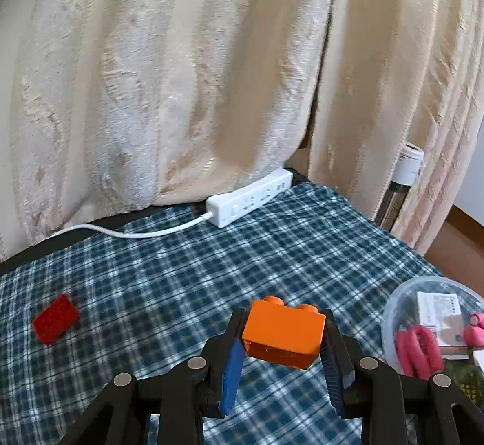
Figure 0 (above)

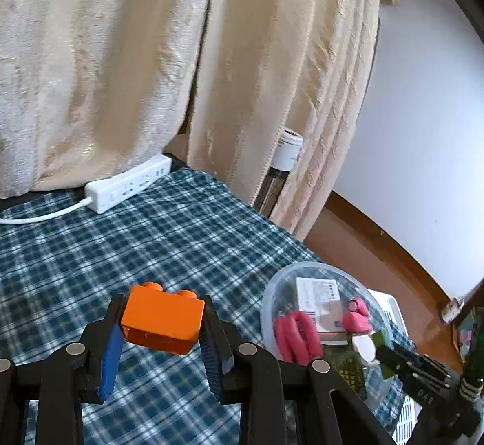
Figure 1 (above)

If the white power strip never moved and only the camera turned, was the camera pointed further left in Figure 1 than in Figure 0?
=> No
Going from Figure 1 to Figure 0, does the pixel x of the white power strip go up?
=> Yes
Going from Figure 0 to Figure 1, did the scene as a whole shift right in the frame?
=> No
